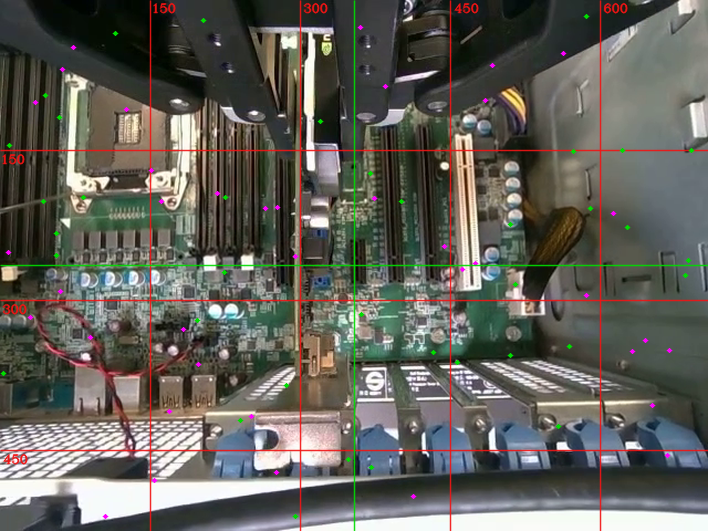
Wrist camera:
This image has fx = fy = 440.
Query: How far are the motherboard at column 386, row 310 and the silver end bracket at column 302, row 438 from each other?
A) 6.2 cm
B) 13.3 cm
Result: B
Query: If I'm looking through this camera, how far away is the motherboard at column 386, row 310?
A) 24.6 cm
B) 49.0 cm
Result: A
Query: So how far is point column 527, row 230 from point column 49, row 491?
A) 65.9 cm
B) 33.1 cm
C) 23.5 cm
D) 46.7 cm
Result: C
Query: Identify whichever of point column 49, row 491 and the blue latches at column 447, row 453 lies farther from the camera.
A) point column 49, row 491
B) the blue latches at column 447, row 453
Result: B
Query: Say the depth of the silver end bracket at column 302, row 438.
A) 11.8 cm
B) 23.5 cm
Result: A
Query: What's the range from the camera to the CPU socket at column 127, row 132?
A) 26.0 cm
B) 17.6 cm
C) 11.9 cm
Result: A
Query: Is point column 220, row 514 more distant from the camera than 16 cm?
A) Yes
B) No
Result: B
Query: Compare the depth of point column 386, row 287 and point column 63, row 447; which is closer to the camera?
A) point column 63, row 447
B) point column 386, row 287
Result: A
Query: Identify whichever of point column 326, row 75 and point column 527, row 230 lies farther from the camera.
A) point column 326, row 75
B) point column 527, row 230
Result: B
